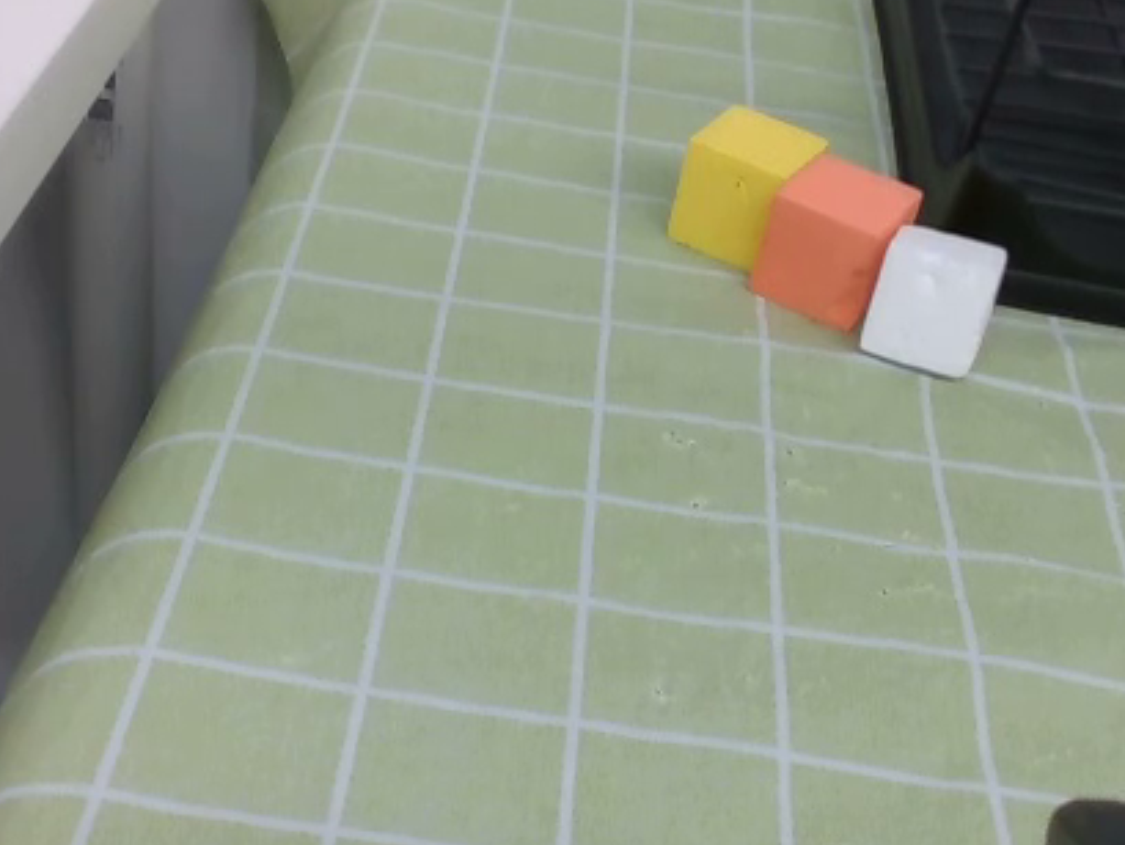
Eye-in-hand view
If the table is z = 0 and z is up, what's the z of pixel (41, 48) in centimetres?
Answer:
It's 2.6 centimeters up.
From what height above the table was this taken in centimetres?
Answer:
The camera is at 27.7 centimeters.
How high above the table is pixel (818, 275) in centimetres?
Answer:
Its height is 1.6 centimeters.
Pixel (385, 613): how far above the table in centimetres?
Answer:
Its height is 0.0 centimeters.
